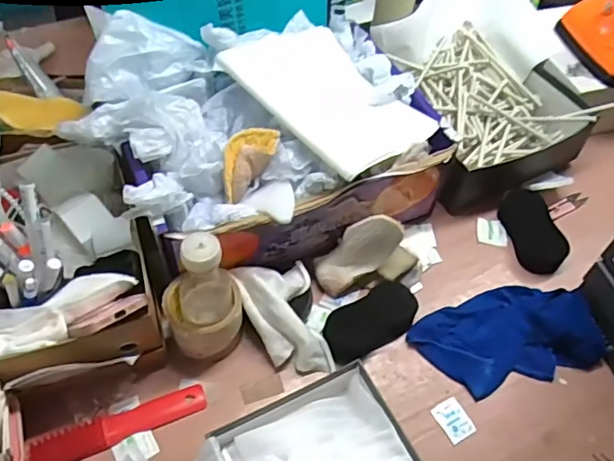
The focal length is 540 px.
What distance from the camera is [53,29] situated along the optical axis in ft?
3.338

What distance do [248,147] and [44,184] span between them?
0.939 ft

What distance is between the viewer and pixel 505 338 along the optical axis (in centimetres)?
68.4

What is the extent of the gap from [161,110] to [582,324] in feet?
1.892

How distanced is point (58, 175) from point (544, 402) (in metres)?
0.674

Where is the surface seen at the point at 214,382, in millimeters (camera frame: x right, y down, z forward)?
(-110, 181, 639)

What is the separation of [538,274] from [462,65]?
0.367m

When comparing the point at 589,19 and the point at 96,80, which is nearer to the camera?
the point at 96,80

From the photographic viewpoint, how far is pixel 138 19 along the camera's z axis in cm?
67.8

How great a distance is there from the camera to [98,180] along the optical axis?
716 millimetres

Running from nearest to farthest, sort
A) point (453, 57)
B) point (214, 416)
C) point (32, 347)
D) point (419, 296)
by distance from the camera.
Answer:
point (32, 347) < point (214, 416) < point (419, 296) < point (453, 57)

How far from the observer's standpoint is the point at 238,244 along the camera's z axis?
26.08 inches

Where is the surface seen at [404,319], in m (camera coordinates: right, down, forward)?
(0.126, 0.116, 0.696)

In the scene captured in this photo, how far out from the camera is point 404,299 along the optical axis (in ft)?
2.290

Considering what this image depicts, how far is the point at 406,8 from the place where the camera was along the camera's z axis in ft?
2.980

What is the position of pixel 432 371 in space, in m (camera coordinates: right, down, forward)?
(0.155, 0.175, 0.664)

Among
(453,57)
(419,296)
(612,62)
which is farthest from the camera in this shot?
(453,57)

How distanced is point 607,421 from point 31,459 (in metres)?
0.655

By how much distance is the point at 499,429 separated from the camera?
0.626 meters

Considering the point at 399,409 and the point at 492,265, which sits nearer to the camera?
the point at 399,409

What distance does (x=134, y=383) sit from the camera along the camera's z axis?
618 mm

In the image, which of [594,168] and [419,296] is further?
[594,168]

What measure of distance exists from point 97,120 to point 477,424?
0.573 m
